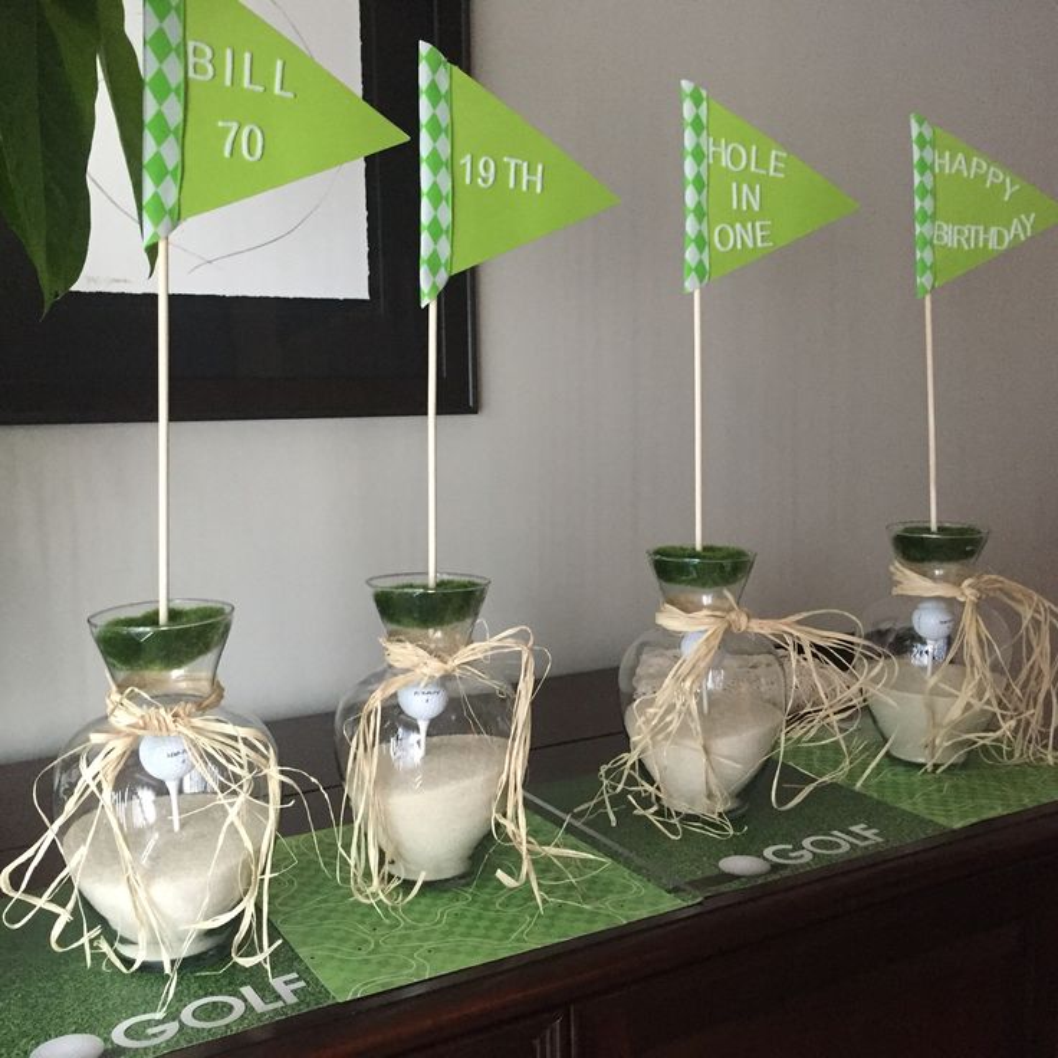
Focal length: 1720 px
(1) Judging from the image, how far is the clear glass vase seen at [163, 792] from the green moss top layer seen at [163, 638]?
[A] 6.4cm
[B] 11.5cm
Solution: B
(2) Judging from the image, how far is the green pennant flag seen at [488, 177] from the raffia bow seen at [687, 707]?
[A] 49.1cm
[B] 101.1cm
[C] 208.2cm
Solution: A
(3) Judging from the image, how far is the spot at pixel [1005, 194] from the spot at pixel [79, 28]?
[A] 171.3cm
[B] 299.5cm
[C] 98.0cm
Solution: C
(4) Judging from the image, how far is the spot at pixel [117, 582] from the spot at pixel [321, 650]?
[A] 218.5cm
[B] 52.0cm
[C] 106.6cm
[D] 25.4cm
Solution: D
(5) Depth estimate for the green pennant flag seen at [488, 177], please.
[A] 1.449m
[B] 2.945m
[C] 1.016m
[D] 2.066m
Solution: A
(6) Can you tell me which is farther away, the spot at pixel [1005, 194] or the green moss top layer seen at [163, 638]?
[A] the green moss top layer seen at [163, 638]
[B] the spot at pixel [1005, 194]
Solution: B
